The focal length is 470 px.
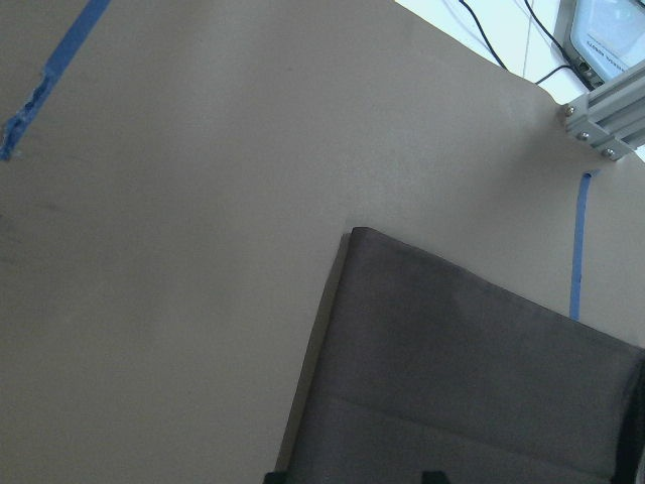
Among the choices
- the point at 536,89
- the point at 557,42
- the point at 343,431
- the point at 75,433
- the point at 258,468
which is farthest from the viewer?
the point at 557,42

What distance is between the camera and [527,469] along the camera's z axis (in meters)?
0.315

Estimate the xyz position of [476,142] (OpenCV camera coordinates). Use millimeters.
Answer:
(124, -83, 379)

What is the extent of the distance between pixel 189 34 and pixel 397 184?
170mm

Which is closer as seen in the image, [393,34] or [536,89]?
[393,34]

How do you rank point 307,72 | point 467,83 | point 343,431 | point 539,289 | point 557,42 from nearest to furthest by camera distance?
point 343,431
point 307,72
point 539,289
point 467,83
point 557,42

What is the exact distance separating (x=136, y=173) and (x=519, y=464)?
0.305 meters

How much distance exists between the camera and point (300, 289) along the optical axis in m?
0.284

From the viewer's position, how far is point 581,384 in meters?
0.355

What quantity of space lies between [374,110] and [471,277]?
14.1 centimetres

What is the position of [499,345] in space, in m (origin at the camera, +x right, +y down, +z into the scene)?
(0.125, 0.071, 0.333)

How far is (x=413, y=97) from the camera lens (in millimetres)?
365

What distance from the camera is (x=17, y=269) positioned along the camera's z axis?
227 mm

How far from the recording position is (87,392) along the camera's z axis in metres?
0.225

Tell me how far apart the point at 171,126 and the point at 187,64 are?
0.046 meters

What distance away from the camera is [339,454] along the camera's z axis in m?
0.265

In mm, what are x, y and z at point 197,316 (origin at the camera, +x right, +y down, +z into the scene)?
(-69, 39, 256)

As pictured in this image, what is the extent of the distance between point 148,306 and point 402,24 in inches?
11.62

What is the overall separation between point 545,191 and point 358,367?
235 millimetres

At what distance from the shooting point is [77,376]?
0.739ft

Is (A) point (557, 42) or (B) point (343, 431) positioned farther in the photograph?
(A) point (557, 42)

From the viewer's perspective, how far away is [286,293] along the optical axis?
280 millimetres
